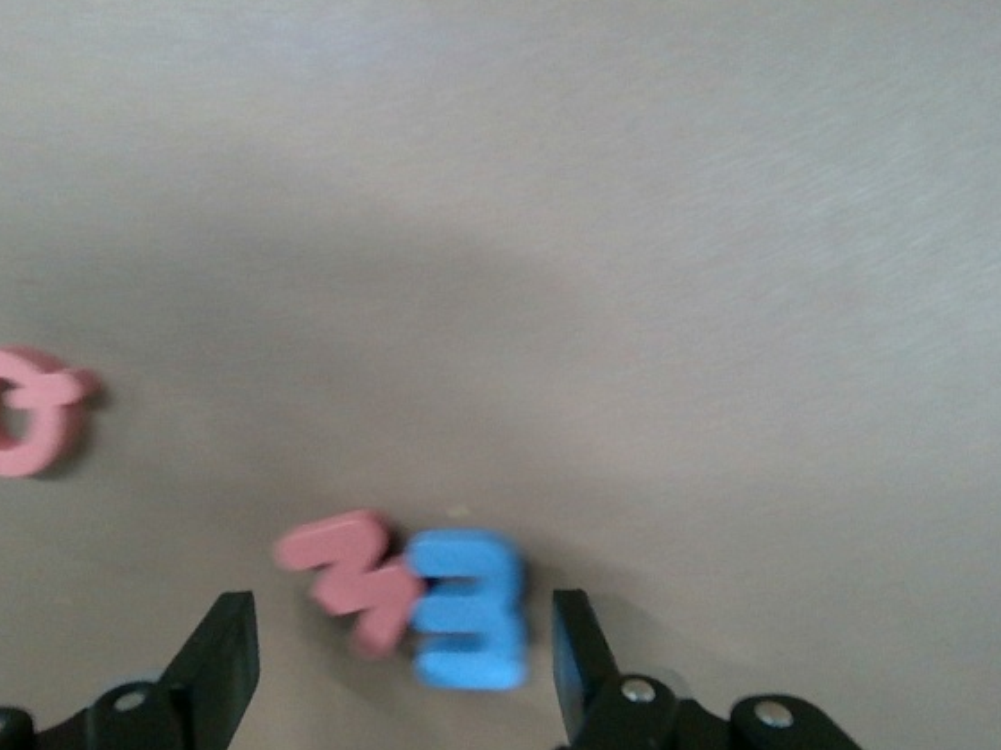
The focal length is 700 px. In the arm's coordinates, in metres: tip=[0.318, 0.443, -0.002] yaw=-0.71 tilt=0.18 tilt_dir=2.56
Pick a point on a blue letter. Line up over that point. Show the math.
Blue letter: at (466, 611)
Going straight down, the gripper lands at: (404, 614)
Gap right in the image ≈ 0.016 m
Gap up in the image ≈ 0.003 m
Image right, in the arm's axes = (cos(yaw), sin(yaw)) = (cos(-0.71), sin(-0.71)) = (0.758, -0.652)
Image up, in the arm's axes = (-sin(yaw), cos(yaw)) = (0.652, 0.758)
Move = gap right · image right + gap up · image up = 0.016 · (0.758, -0.652) + 0.003 · (0.652, 0.758) = (0.014, -0.008) m
Target = tip + move = (0.318, 0.443) + (0.014, -0.008) = (0.332, 0.435) m
Length of the move = √(0.014² + (-0.008)²) = 0.016 m
Lined up before moving (within 0.02 m)? 0.016 < 0.02, so yes
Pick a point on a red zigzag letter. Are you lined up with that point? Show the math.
Red zigzag letter: at (355, 579)
Going straight down, the gripper lands at: (404, 614)
Gap right in the image ≈ -0.011 m
Gap up in the image ≈ 0.009 m
Image right, in the arm's axes = (cos(yaw), sin(yaw)) = (cos(-0.71), sin(-0.71)) = (0.758, -0.652)
Image up, in the arm's axes = (-sin(yaw), cos(yaw)) = (0.652, 0.758)
Move = gap right · image right + gap up · image up = -0.011 · (0.758, -0.652) + 0.009 · (0.652, 0.758) = (-0.002, 0.014) m
Target = tip + move = (0.318, 0.443) + (-0.002, 0.014) = (0.316, 0.457) m
Length of the move = √((-0.002)² + 0.014²) = 0.014 m
Lined up (within 0.02 m)? 0.014 < 0.02, so yes
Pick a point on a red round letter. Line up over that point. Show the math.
Red round letter: at (8, 412)
Going straight down, the gripper lands at: (404, 614)
Gap right in the image ≈ -0.105 m
Gap up in the image ≈ 0.046 m
Image right, in the arm's axes = (cos(yaw), sin(yaw)) = (cos(-0.71), sin(-0.71)) = (0.758, -0.652)
Image up, in the arm's axes = (-sin(yaw), cos(yaw)) = (0.652, 0.758)
Move = gap right · image right + gap up · image up = -0.105 · (0.758, -0.652) + 0.046 · (0.652, 0.758) = (-0.050, 0.103) m
Target = tip + move = (0.318, 0.443) + (-0.050, 0.103) = (0.268, 0.546) m
Length of the move = √((-0.050)² + 0.103²) = 0.114 m
Lined up before moving (within 0.02 m)? 0.114 ≥ 0.02, so no
